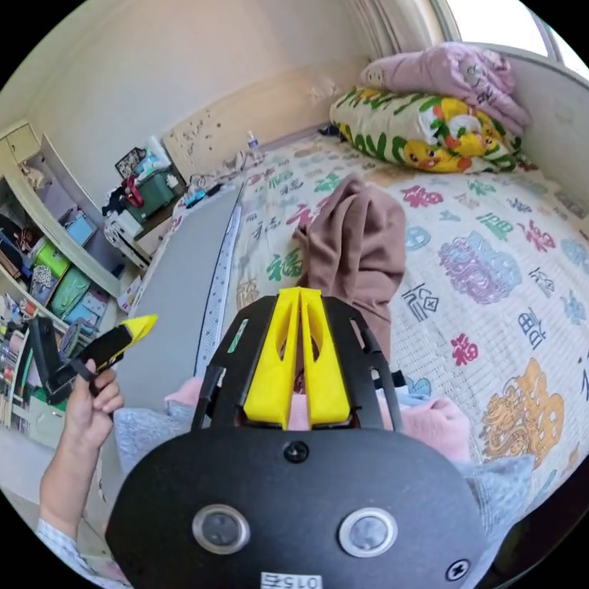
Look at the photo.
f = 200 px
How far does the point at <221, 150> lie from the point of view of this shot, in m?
Approx. 2.239 m
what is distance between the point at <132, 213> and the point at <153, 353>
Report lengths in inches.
Approx. 110.1 in
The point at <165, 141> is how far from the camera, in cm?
Approx. 205.6 cm
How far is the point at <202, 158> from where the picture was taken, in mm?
Approx. 2277 mm
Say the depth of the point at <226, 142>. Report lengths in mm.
Approx. 2179 mm
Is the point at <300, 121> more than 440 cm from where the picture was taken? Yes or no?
No
